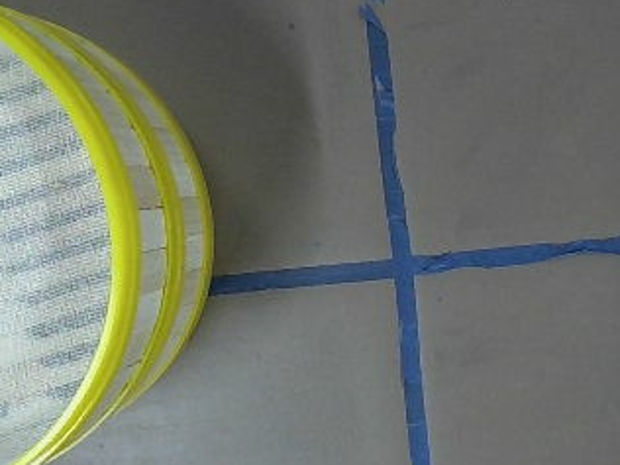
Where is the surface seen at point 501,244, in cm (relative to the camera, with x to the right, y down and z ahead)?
(9.8, 0.6, 46.4)

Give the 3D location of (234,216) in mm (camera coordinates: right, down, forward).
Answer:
(-39, -8, 484)

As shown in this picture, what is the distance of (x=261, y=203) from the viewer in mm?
481

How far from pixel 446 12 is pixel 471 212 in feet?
0.330

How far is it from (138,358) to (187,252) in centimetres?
6.4

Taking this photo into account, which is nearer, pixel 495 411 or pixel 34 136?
pixel 34 136

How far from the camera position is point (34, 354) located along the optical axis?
0.410 metres

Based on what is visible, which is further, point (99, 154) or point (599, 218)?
point (599, 218)

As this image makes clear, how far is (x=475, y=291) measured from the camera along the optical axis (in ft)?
1.535

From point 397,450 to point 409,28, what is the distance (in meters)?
0.219

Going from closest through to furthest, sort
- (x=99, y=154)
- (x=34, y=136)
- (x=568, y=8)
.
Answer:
1. (x=99, y=154)
2. (x=34, y=136)
3. (x=568, y=8)

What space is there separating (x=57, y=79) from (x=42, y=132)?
0.046m

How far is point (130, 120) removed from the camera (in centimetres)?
41.0

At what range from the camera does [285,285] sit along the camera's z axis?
482 mm

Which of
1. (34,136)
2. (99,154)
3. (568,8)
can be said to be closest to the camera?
(99,154)

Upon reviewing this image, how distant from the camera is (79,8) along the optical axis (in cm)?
48.8

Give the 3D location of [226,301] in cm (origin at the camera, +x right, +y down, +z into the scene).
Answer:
(-4.4, 3.6, 48.7)

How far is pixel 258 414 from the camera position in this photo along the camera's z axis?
48.9 cm

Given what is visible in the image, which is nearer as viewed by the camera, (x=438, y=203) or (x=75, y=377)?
(x=75, y=377)

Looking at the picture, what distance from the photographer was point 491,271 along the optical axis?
0.466 meters

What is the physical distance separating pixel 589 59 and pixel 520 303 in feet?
0.417

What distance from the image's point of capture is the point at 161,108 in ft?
1.556

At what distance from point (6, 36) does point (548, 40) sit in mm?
250
